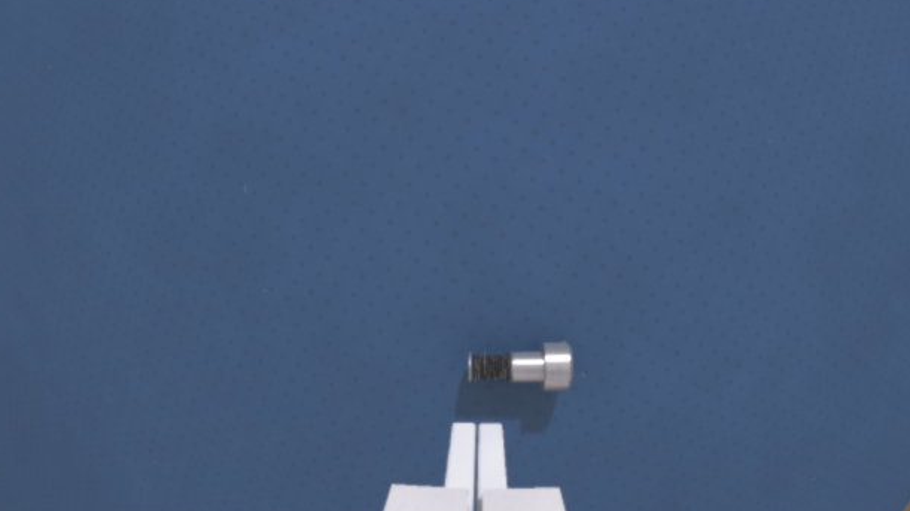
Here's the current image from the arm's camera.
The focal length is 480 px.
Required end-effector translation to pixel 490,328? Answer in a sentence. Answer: You'd move 0.2 in to the right, 0.9 in up and 1.9 in forward.
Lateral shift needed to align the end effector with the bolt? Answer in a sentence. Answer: It's 0.7 in to the right.
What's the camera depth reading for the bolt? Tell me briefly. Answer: Looks like 6.7 in.
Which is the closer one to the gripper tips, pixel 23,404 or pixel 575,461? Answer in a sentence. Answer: It would be pixel 575,461.
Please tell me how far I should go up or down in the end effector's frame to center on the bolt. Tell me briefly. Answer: Target offset 0.5 in up.
